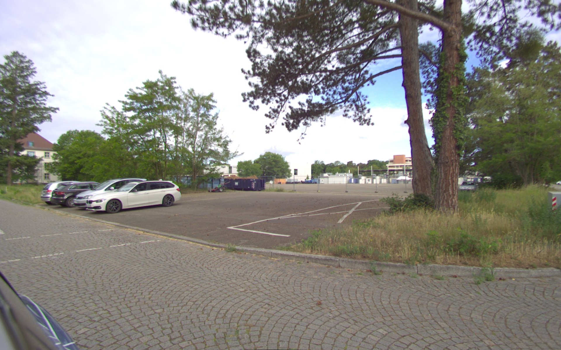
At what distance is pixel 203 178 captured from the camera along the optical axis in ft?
95.9

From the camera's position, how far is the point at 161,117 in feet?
71.7

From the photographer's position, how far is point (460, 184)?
30.5 ft

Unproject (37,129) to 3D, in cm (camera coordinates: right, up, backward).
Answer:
(-5246, 955, -6419)

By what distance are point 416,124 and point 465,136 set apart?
1668 mm

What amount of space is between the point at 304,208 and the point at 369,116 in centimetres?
645

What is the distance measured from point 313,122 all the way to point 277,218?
5003 millimetres

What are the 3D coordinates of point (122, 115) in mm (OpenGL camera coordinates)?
(-13115, 4882, -24915)

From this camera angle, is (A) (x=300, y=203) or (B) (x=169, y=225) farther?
(A) (x=300, y=203)

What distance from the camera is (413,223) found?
8025mm

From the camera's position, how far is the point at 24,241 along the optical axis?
24.3ft

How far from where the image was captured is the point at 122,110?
25.1 m

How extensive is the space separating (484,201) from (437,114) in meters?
4.73

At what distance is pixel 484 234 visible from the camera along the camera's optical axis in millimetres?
6738

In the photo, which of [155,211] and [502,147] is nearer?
[155,211]

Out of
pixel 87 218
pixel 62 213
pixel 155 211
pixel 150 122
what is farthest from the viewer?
pixel 150 122

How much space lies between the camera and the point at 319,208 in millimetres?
13816

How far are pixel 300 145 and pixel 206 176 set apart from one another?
17.1 metres

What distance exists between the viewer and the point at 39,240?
7.59 m

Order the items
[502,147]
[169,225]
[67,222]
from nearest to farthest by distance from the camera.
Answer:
[169,225]
[67,222]
[502,147]

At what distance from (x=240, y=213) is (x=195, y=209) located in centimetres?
315

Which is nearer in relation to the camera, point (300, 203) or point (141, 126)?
point (300, 203)

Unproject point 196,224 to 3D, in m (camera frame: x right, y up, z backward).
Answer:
(-2.78, -1.71, -10.20)
